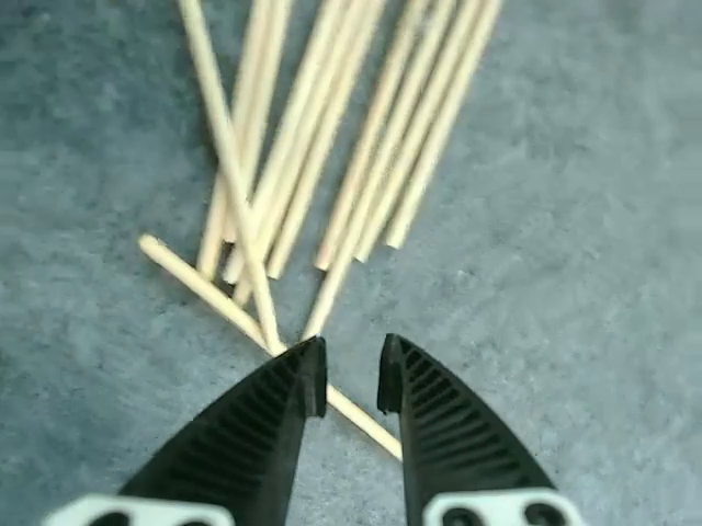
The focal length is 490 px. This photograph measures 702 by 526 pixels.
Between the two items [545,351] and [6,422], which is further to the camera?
[545,351]

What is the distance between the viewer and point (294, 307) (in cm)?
18.4

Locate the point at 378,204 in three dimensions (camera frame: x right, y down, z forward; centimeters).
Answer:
(0.6, -2.2, 18.6)

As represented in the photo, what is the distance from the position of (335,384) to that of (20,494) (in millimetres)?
118

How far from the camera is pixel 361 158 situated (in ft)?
0.588

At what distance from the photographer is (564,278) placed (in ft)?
0.687

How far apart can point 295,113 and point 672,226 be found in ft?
0.558

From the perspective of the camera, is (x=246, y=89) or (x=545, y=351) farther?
(x=545, y=351)

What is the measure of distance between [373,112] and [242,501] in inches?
5.41

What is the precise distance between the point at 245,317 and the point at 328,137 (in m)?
0.071

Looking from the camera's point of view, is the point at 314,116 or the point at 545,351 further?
the point at 545,351

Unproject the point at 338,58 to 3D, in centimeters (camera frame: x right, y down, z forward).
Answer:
(-0.9, -7.1, 17.2)

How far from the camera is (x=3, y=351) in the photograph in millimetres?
166

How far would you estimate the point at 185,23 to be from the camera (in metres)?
0.161

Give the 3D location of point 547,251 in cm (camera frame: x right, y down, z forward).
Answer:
(7.7, -0.5, 20.6)

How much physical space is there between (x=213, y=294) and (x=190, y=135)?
55 millimetres

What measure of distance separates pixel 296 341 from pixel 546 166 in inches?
4.77

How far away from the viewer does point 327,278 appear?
0.185 metres

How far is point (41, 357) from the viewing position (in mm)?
168

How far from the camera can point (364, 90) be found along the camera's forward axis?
178 millimetres

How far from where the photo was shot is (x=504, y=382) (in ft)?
0.695
